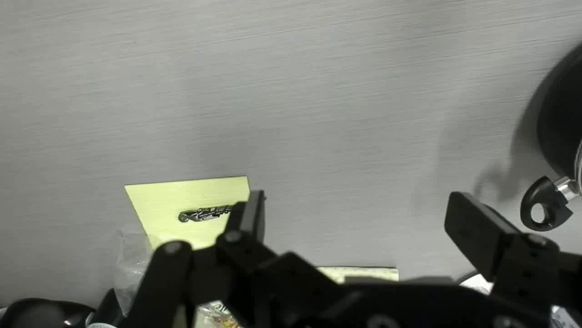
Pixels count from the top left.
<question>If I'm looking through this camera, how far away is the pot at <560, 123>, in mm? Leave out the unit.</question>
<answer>415</answer>
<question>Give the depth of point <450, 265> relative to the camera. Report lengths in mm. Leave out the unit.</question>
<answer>662</answer>
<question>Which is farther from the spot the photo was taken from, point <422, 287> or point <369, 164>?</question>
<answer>point <369, 164></answer>
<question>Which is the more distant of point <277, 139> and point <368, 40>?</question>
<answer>point <277, 139></answer>
